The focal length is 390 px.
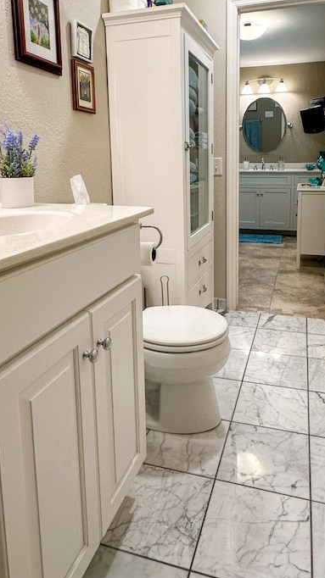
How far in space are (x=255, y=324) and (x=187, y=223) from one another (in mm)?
959

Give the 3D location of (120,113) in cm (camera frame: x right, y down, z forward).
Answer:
(-21, -87, 183)

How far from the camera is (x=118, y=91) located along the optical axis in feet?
5.87

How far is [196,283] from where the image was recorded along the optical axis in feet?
7.30

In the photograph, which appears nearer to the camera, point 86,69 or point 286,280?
point 86,69

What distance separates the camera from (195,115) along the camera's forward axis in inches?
79.5

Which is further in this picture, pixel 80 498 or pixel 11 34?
pixel 11 34

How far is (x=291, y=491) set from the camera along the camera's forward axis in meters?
1.36

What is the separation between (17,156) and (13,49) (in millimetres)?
370

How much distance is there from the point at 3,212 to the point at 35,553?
0.80m

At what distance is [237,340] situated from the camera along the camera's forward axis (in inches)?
92.9

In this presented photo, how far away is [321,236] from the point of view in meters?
3.62

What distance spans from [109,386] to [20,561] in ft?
1.16

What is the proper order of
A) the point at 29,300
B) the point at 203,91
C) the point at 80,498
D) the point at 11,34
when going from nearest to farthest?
the point at 29,300 → the point at 80,498 → the point at 11,34 → the point at 203,91

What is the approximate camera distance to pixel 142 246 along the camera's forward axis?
5.83ft

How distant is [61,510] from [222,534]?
0.58 meters

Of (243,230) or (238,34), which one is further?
(243,230)

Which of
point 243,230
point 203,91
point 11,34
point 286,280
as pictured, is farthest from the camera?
point 243,230

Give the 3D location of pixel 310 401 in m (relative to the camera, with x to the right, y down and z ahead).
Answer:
(0.65, 0.47, 1.81)

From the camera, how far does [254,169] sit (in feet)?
17.4

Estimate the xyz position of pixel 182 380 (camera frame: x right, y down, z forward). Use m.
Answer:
(0.08, 0.31, 1.52)

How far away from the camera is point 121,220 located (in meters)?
0.95

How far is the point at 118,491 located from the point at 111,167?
1.38 metres
